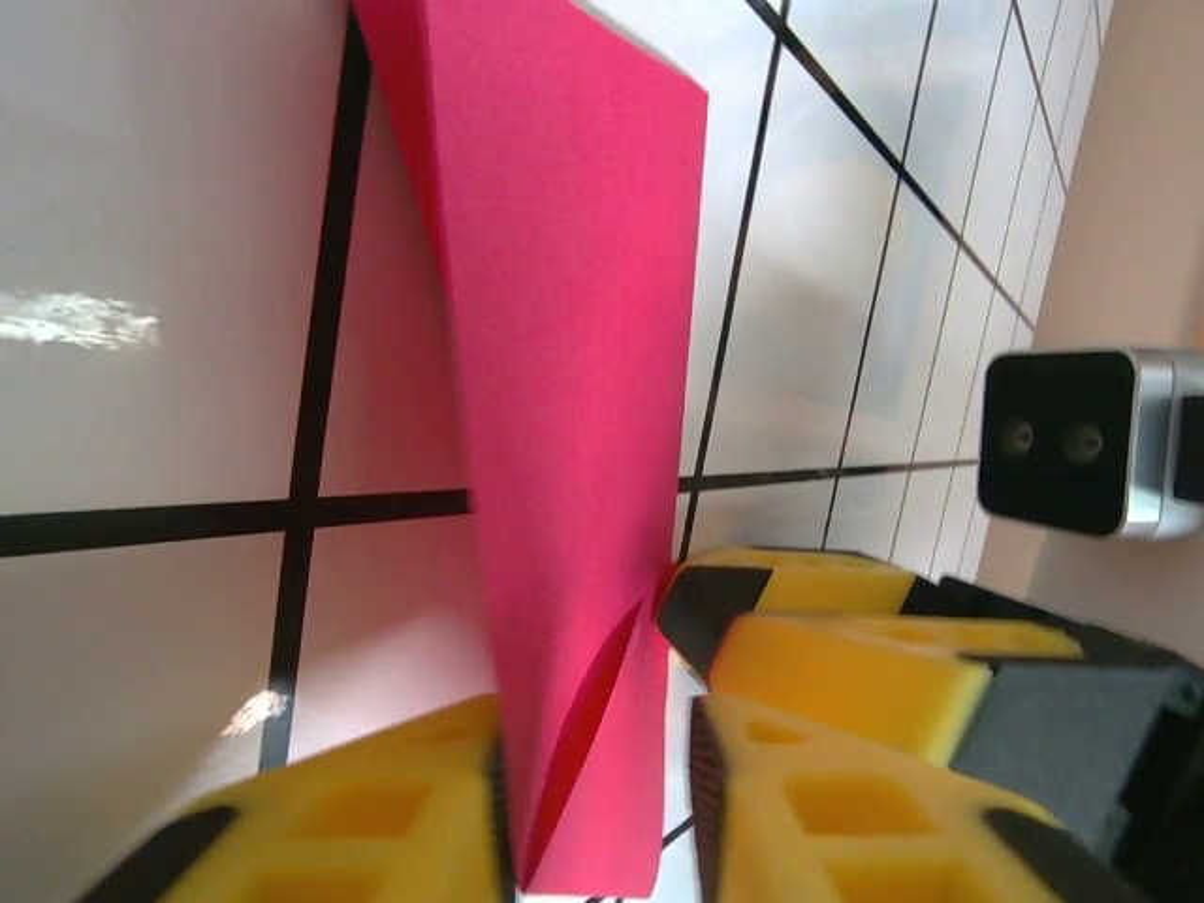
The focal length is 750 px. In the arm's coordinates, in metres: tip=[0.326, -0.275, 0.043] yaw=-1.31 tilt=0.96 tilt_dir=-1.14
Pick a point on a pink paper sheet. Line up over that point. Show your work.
Pink paper sheet: pixel (554, 271)
Where the gripper would land: (428, 641)
Offset right in the picture ≈ 0.012 m
Offset up in the picture ≈ 0.055 m
Picture right, in the arm's axes = (cos(yaw), sin(yaw)) = (cos(-1.31), sin(-1.31)) = (0.258, -0.966)
Picture up, in the arm's axes = (-sin(yaw), cos(yaw)) = (0.966, 0.258)
Move = offset right × picture right + offset up × picture up = 0.012 × (0.258, -0.966) + 0.055 × (0.966, 0.258) = (0.056, 0.003) m
Goal = tip + move = (0.326, -0.275) + (0.056, 0.003) = (0.382, -0.272) m
Distance to move = √(0.056² + 0.003²) = 0.056 m
Lined up before the move (within 0.02 m)? 0.056 ≥ 0.02, so no
